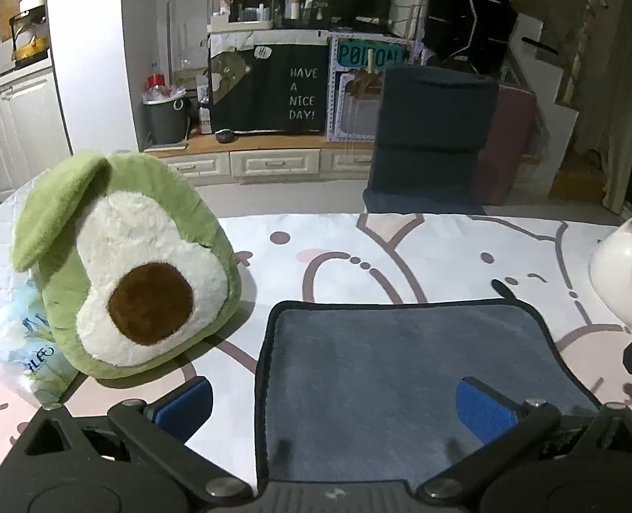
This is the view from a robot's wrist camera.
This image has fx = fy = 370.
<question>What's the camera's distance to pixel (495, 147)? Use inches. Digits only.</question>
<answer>68.1</answer>
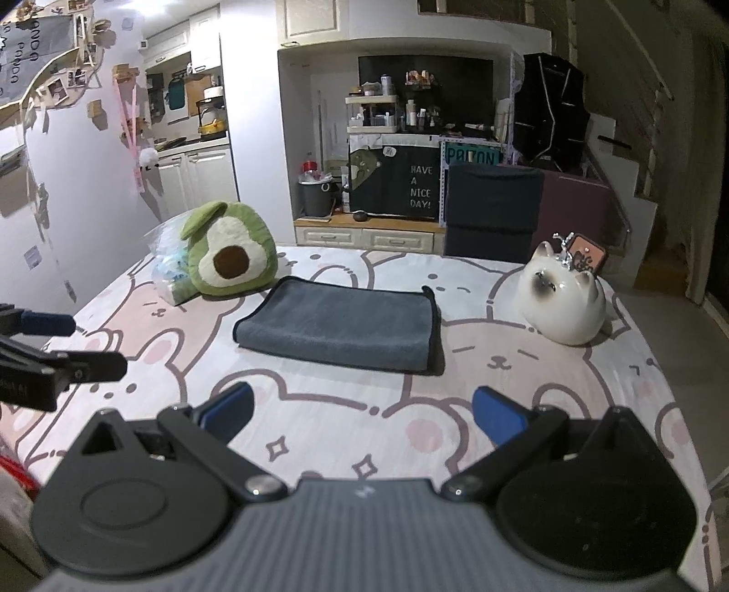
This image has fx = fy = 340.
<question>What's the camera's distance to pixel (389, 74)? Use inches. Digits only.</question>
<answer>78.1</answer>
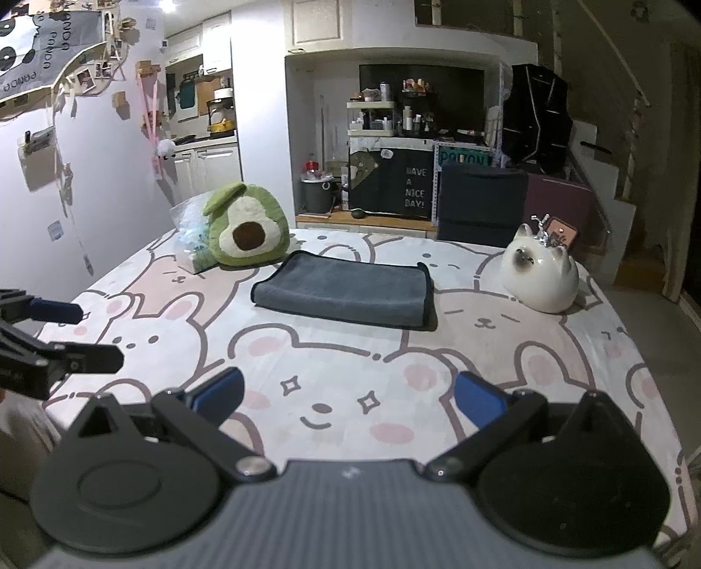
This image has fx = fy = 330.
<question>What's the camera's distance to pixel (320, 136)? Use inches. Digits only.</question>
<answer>97.3</answer>
